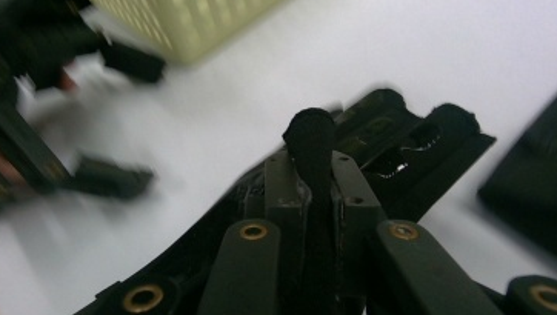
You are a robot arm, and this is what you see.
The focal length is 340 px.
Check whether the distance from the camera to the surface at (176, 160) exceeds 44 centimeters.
No
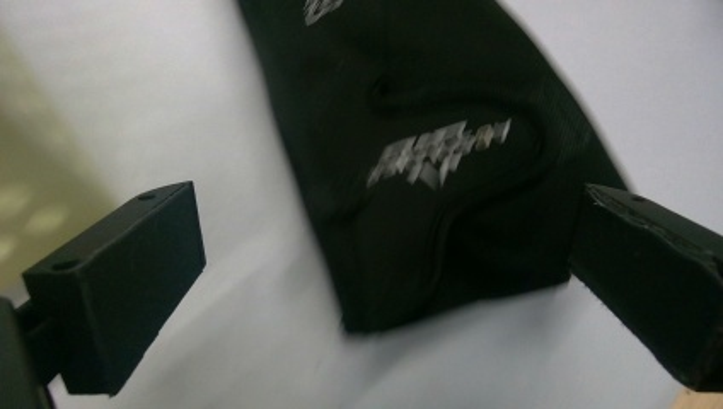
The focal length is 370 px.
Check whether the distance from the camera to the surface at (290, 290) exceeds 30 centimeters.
No
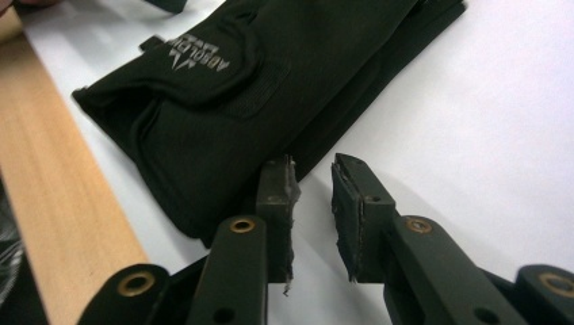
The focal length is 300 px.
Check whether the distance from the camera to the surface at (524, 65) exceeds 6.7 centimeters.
Yes
